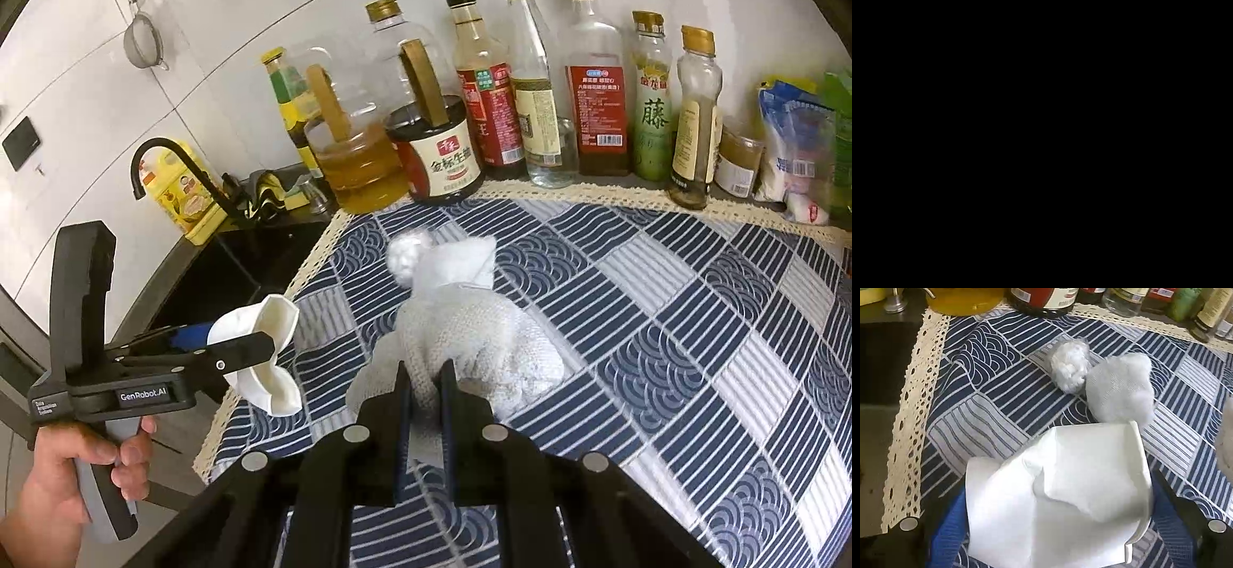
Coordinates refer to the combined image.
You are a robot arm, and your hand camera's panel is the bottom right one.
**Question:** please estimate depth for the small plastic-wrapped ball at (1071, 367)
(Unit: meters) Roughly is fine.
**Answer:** around 0.25 m

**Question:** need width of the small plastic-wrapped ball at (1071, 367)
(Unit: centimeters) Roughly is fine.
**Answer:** around 5 cm

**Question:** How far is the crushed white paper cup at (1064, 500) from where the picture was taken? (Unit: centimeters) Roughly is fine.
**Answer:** around 10 cm

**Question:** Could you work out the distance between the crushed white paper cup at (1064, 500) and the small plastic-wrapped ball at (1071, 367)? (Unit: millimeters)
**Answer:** around 165 mm

